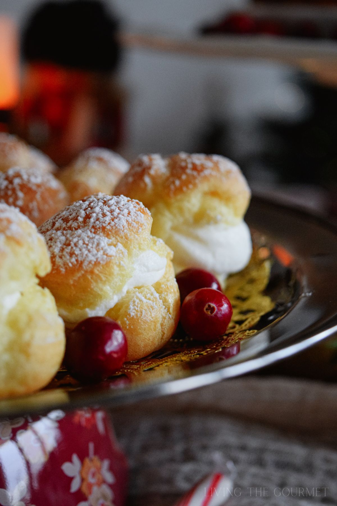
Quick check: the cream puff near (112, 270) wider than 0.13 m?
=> No
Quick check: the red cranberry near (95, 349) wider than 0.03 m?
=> No
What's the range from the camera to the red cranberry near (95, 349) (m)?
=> Depth: 0.243 m.
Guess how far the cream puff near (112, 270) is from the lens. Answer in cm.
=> 26.0 cm, roughly.
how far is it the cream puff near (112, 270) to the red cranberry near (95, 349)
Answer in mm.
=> approx 28 mm
